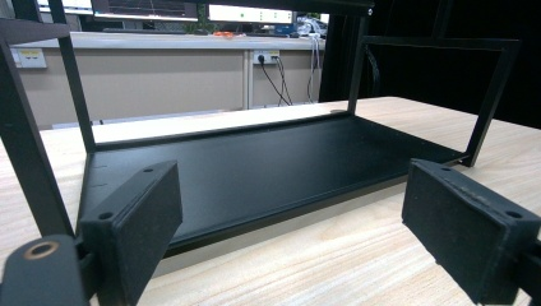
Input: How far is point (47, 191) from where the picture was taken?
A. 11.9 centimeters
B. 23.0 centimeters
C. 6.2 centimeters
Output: A
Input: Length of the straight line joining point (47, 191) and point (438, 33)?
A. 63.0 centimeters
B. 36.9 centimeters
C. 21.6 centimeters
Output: B
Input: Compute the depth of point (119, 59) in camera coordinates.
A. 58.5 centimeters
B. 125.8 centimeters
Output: B
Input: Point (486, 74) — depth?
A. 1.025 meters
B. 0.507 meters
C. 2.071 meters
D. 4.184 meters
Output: A
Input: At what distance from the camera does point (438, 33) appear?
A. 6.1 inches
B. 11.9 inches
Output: B
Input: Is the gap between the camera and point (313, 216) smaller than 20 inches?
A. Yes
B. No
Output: A
